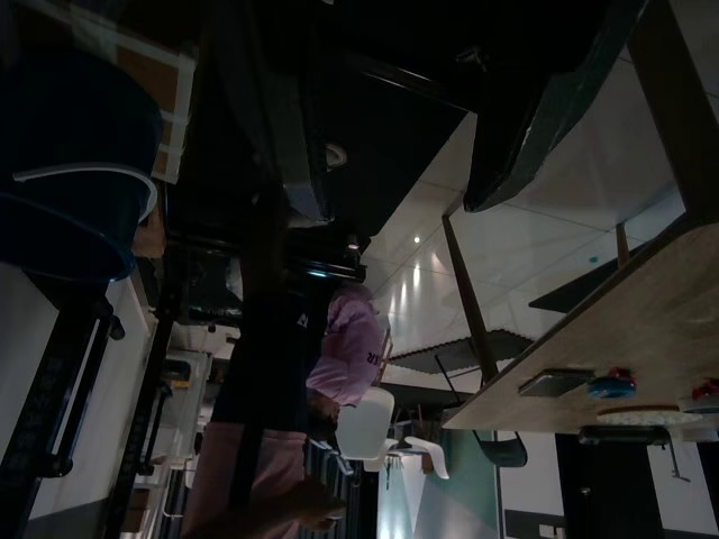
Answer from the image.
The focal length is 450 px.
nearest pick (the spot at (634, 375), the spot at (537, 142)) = The spot at (537, 142).
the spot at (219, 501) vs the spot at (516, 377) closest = The spot at (516, 377).
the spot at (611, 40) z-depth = 62 mm.
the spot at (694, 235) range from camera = 325 mm.
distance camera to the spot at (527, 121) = 73 mm.
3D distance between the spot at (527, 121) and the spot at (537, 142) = 5 mm.
